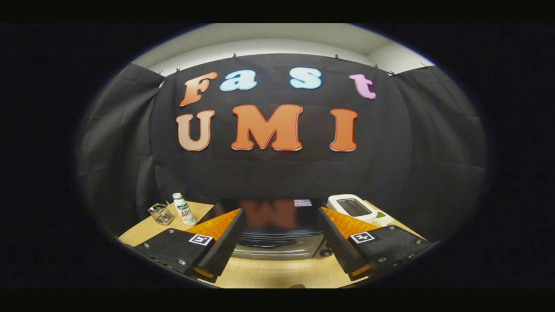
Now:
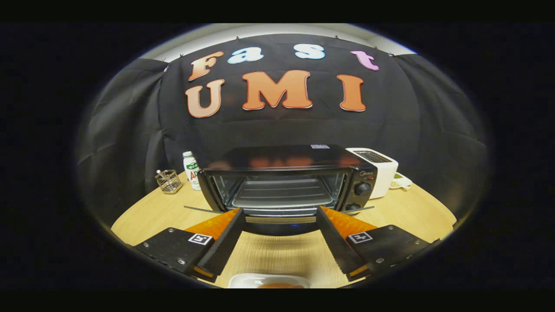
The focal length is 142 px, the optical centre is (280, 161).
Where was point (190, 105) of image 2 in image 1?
[180, 135]
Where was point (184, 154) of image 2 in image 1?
[175, 196]
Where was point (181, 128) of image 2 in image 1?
[171, 158]
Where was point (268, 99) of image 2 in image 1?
[257, 140]
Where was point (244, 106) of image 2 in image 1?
[233, 145]
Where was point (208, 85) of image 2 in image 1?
[198, 115]
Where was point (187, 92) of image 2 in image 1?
[178, 119]
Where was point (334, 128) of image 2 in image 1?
[322, 169]
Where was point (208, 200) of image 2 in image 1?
hidden
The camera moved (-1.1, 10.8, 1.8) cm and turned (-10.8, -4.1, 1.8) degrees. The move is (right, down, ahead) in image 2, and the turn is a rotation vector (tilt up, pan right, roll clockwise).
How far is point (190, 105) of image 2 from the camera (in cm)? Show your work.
In image 1: (180, 135)
Lens distortion: too large to triangulate
Depth by eye ≈ 70.3 cm
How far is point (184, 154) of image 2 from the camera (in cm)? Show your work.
In image 1: (175, 196)
Lens distortion: too large to triangulate
Depth by eye ≈ 46.2 cm
